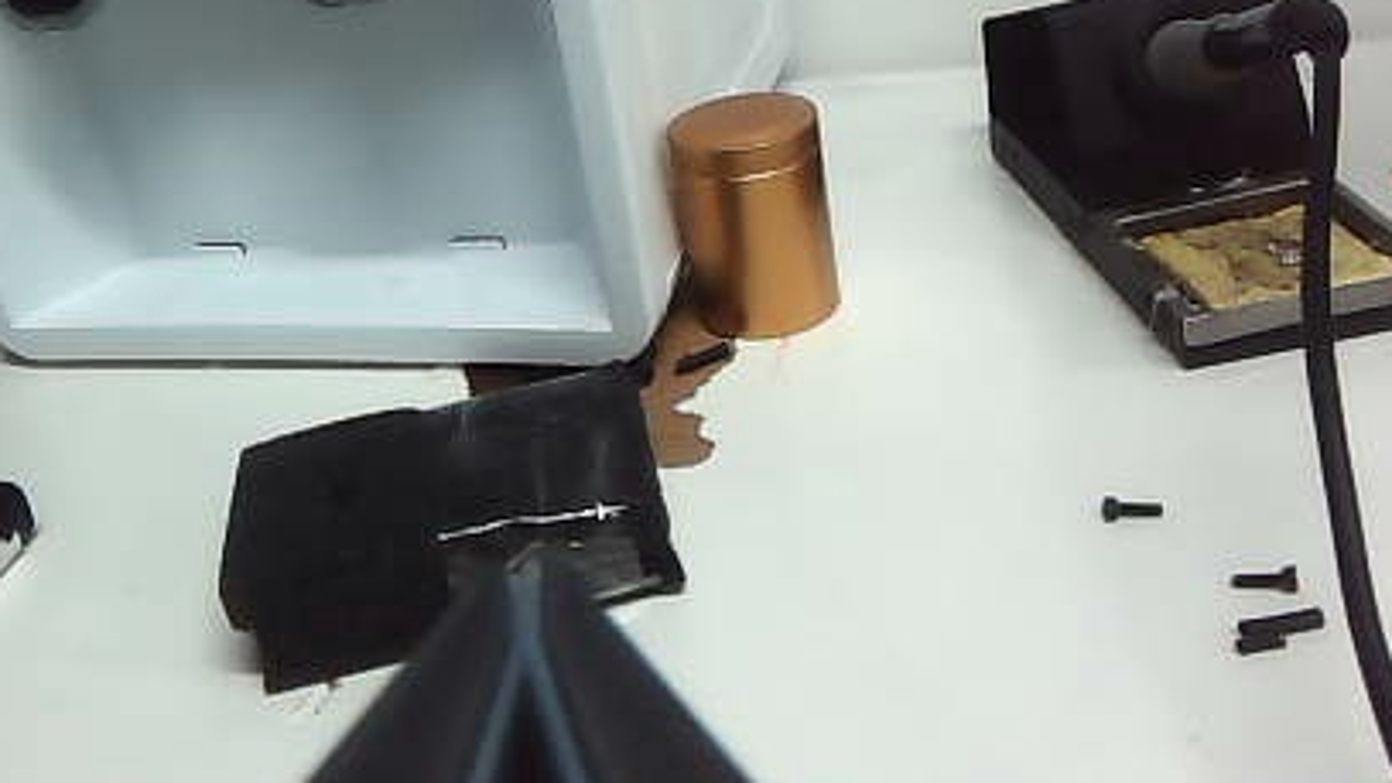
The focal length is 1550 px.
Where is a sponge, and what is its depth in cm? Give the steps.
Location: (449, 521)
Opposite edges: (219, 581), (654, 472)
Apparent size = √((654 − 219)² + (581 − 472)²) = 448 px
Real size ≈ 10.7 cm
Distance = focal length × real size ÷ apparent size = 1550 × 10.7 ÷ 448 = 37.0 cm
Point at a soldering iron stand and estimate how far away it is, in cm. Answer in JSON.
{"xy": [1212, 179], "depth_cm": 46.2}
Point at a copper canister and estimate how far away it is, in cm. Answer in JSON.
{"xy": [750, 217], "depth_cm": 45.6}
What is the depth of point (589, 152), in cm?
43.7
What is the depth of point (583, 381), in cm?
41.5
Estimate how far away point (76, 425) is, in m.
0.503
